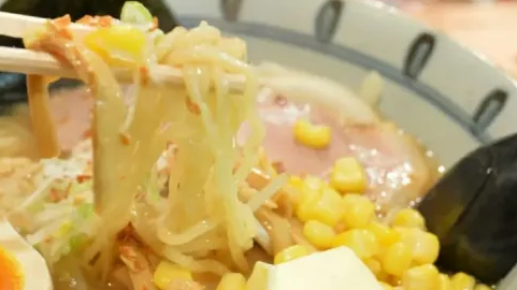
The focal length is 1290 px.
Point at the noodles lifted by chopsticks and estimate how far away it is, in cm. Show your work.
Position in the image: (167, 139)
Opposite edges: (126, 5), (216, 272)
Span in pixels = √((216 - 126)² + (272 - 5)²) = 282 px
Actual span ≈ 7.1 cm
Depth = focal length · actual span / span in pixels = 1290 · 7.1 / 282 = 32.5 cm
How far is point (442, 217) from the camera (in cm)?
35.2
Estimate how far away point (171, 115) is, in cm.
32.7
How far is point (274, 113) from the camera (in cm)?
40.2
